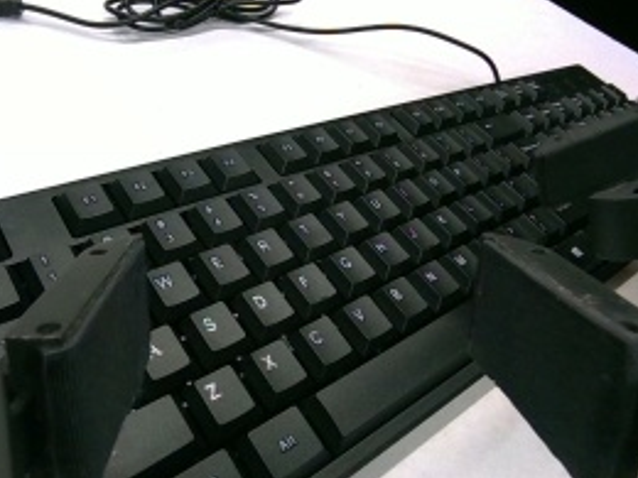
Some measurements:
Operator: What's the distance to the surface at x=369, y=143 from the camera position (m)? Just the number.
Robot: 0.249
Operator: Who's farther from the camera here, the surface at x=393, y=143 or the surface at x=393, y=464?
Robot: surface at x=393, y=143
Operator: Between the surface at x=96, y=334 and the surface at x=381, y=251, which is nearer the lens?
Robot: surface at x=96, y=334
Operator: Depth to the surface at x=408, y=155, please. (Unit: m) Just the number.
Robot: 0.253
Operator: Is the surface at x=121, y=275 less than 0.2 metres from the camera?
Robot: yes
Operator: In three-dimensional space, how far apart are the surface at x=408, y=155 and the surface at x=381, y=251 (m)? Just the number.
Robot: 0.069
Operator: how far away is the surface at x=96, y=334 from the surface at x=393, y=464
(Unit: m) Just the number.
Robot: 0.125
